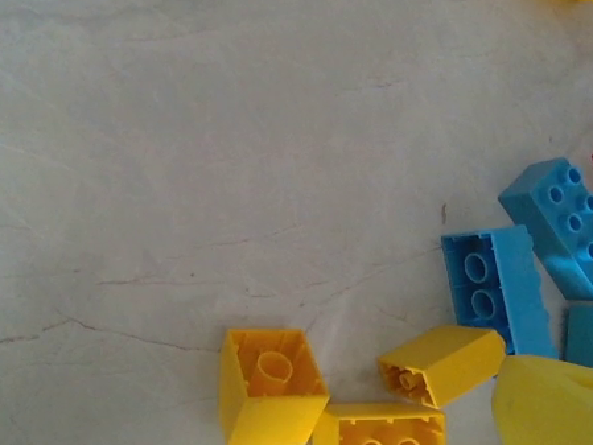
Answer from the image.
Q: In the camera view, is neither 'the gripper is left of the blue brick near <579, 248>' nor 'the blue brick near <579, 248> is right of the gripper' false?
A: yes
Q: If a vertical line through the gripper splits the frame and I delete the piece holding the yellow lego brick near <453, 358>, is it the right or left piece that gets deleted?
A: right
Q: If paint floods the photo upward from the bottom, does the yellow lego brick near <453, 358> stay clear of it longer than the blue brick near <579, 248>?
A: no
Q: Reading the picture as a north-up map, is the yellow lego brick near <453, 358> further south than the blue brick near <579, 248>?
A: yes
Q: If a crop box centered on the yellow lego brick near <453, 358> were slid until it was centered on the blue brick near <579, 248>, would it slide right or left?
A: right
